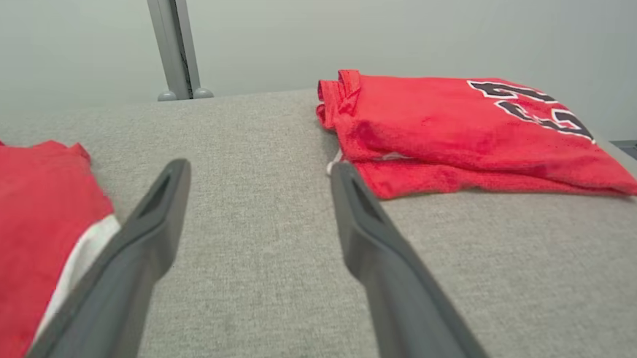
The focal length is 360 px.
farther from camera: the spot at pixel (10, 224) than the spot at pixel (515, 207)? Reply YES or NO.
NO

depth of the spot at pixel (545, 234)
about 229 mm

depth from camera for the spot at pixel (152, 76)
about 605 mm

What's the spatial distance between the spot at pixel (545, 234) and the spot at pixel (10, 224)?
about 290 mm

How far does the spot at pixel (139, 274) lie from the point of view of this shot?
about 68 mm

